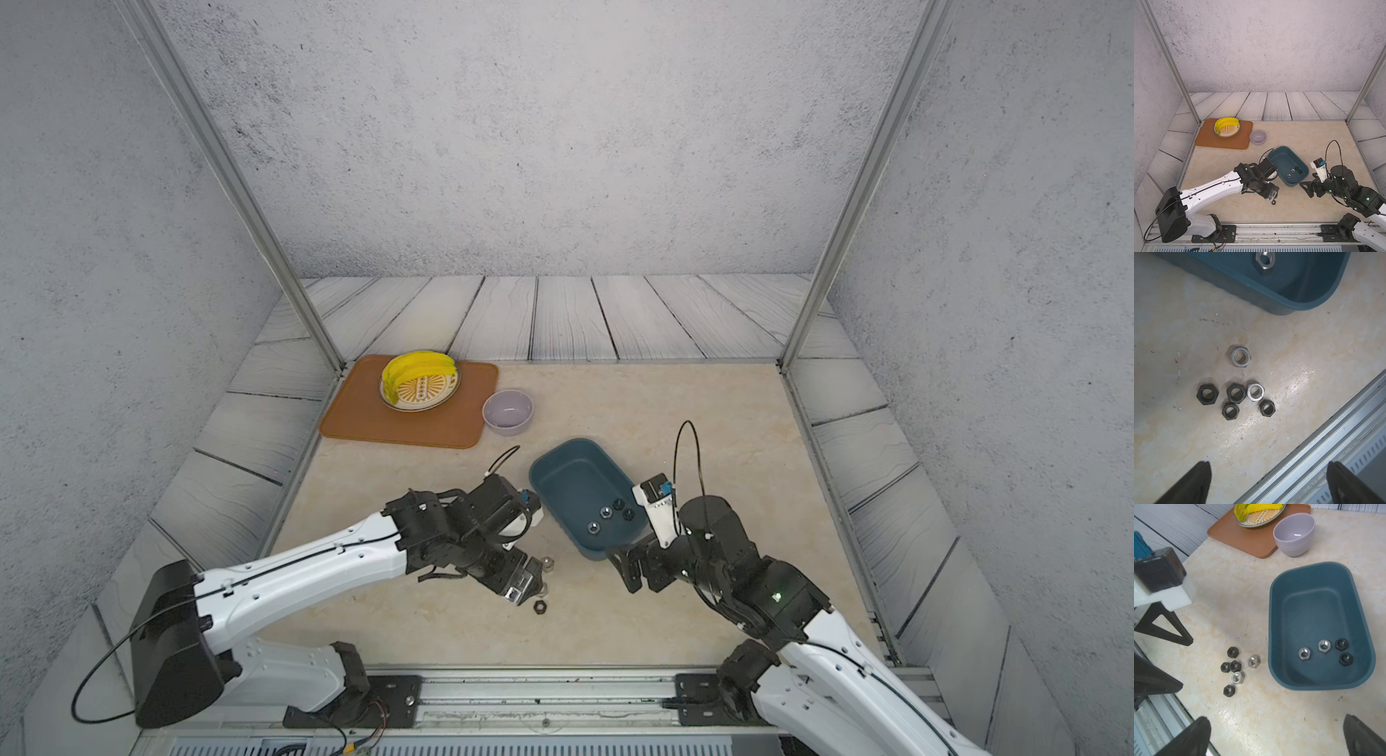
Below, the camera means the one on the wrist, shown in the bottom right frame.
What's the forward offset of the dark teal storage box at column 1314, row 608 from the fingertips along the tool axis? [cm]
Close to 26.1 cm.
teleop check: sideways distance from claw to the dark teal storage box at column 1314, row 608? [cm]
8.3 cm right, approximately.
